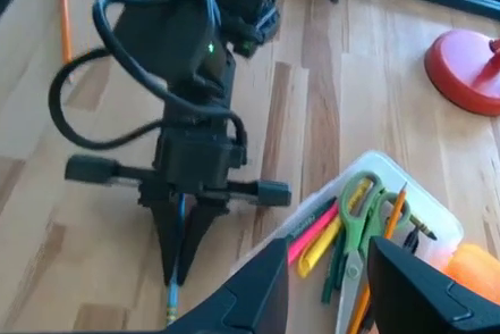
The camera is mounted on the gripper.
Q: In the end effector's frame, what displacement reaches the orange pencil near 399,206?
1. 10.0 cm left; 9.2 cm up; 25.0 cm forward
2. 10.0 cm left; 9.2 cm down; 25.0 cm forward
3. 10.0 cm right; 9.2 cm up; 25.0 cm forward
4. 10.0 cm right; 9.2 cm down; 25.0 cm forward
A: 4. 10.0 cm right; 9.2 cm down; 25.0 cm forward
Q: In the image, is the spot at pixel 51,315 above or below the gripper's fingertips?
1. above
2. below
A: 2. below
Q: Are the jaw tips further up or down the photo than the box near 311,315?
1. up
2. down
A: 1. up
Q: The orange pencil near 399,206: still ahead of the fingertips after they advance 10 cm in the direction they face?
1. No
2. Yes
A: 2. Yes
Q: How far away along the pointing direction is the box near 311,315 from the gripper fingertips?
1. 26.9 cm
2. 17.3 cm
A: 2. 17.3 cm
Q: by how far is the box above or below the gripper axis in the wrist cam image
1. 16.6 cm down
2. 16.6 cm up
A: 1. 16.6 cm down
